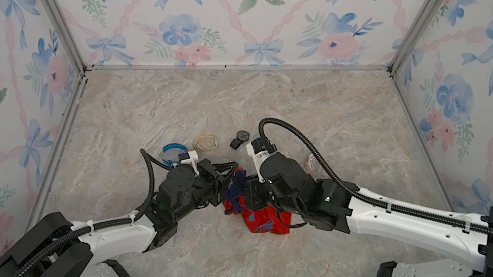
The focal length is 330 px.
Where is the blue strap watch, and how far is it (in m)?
(171, 154), 1.007 m
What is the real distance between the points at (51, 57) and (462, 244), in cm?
114.4
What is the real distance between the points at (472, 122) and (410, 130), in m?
0.18
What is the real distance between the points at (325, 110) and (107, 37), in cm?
80.3
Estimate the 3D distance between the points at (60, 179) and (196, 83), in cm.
53.2
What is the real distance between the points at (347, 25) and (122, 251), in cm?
98.2
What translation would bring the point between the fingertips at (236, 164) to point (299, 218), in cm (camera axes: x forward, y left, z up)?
6.5, -17.3, -15.8
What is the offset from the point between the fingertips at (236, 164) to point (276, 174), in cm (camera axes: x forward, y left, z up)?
-23.8, -5.7, 2.8
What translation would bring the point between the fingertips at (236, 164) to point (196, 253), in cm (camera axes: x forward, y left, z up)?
1.1, 10.0, -22.7
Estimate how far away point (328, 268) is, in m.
0.81
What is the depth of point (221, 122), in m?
1.09
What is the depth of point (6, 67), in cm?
85.4
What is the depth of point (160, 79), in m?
1.21
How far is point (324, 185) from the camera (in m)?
0.59
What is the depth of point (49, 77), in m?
1.08
